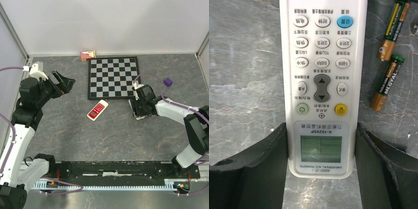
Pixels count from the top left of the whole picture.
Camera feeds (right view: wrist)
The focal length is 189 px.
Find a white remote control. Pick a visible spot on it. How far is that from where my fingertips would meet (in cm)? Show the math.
Where the fingertips would meet: at (322, 126), depth ≈ 15.0 cm
White remote control: at (321, 65), depth ≈ 11.3 cm
Forward = object depth - fingertip depth = 11.3 - 15.0 = -3.7 cm
Right of the fingertips ≈ 0.0 cm
Down from the fingertips ≈ -4.1 cm
Straight-line distance = sqrt(forward^2 + right^2 + down^2) = sqrt((-3.7)^2 + 0.0^2 + (-4.1)^2) = 5.5 cm
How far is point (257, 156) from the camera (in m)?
0.08
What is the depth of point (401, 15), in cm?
12.0
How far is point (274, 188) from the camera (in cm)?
9.6
